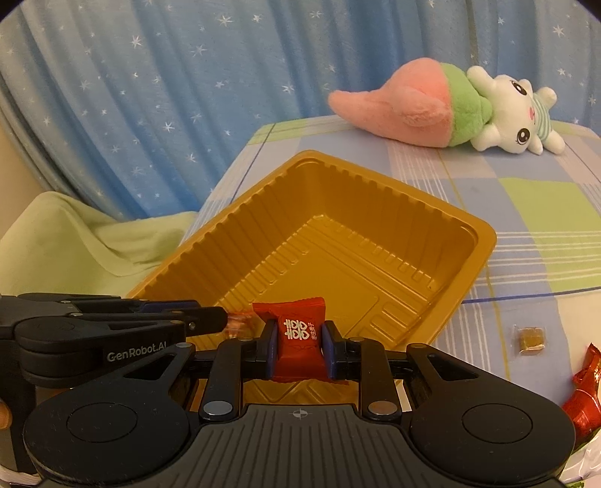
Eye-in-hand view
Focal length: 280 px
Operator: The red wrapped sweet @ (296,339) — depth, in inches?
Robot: Around 4.8in.
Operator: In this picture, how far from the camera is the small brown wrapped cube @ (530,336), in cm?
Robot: 16.2cm, roughly.
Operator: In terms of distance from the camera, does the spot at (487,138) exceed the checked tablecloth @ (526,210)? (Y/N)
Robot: Y
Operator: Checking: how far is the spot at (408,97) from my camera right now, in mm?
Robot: Around 286mm.
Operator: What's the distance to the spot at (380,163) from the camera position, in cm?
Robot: About 36.1cm.
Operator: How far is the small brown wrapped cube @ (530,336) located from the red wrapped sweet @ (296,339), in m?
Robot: It comes to 0.192m.
